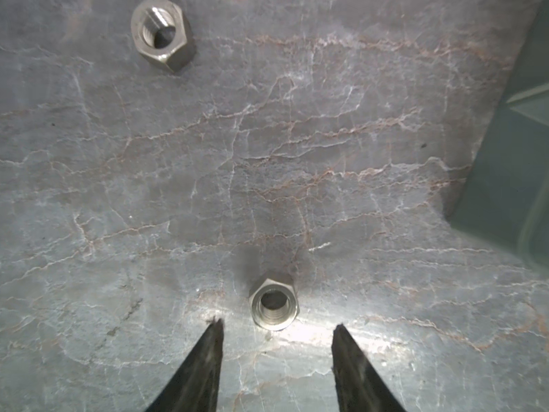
> the camera and point [546, 64] less than 1 in apart?
no
> nearer the camera? point [544, 108] or point [397, 384]
Going with point [544, 108].
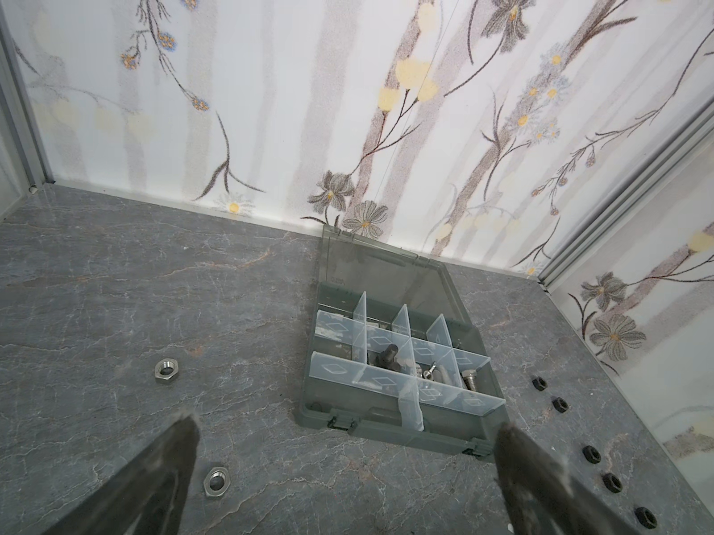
> the camera and point [160, 495] less than 2.5 in apart?
no
> nearer the camera? point [549, 310] or point [10, 389]
Going with point [10, 389].
